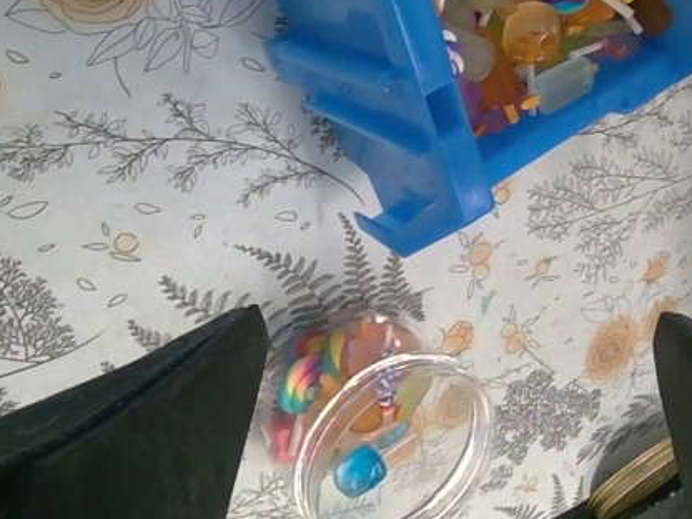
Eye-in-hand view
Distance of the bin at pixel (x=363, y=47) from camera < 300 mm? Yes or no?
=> yes
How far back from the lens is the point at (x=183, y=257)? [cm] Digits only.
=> 27.6
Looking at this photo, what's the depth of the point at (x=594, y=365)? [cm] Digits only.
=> 40.3
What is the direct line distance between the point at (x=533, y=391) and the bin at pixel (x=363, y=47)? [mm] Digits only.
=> 257
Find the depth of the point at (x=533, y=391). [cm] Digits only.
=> 38.7
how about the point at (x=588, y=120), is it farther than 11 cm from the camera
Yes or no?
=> yes
